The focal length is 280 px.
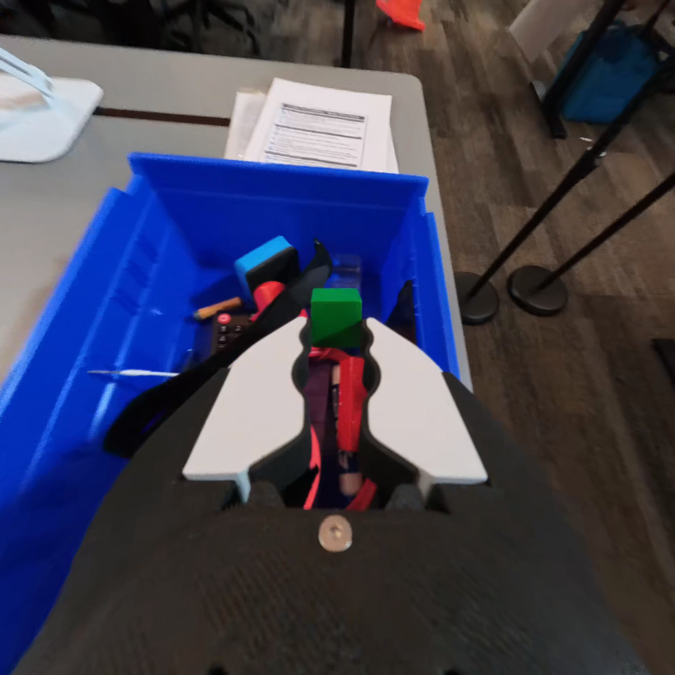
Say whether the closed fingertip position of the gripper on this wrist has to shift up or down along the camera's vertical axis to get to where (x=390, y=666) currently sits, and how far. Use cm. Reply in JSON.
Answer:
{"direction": "down", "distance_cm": 5.0}

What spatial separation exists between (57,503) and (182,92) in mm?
510

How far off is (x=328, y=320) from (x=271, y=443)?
7.8cm

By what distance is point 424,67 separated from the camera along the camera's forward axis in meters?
1.89

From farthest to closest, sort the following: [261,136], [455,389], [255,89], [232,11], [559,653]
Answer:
[232,11], [255,89], [261,136], [455,389], [559,653]

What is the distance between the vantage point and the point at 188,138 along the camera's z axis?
36.2 cm

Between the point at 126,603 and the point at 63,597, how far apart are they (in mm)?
14

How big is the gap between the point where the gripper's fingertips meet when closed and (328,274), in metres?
0.09

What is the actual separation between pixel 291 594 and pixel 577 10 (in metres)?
2.74

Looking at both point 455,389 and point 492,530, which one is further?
point 455,389

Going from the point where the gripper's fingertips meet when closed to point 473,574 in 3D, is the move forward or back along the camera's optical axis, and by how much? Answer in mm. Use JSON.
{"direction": "back", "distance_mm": 100}

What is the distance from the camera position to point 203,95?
1.326 feet

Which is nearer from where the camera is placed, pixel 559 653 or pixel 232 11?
pixel 559 653

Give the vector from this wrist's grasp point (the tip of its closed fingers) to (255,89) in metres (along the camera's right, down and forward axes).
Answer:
(-0.120, -0.358, 0.271)

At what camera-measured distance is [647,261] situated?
1301 mm

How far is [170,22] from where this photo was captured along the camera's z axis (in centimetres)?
170.0

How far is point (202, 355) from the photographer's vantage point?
24.4cm

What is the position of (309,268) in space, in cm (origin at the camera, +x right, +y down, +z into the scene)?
(-2.0, -4.9, 20.2)

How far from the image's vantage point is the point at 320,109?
1.327 feet

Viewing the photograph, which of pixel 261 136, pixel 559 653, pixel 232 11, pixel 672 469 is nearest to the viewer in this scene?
pixel 559 653

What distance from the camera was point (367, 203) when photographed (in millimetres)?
221

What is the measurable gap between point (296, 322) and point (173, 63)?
0.57 metres

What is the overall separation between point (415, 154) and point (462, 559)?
0.44m

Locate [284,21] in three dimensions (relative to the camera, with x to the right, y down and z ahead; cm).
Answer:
(-38.5, -228.8, 204.9)

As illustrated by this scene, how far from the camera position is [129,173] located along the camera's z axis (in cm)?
33.1

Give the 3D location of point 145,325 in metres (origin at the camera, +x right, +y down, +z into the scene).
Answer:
(-0.141, -0.009, 0.208)

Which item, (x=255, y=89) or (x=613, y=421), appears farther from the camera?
(x=613, y=421)
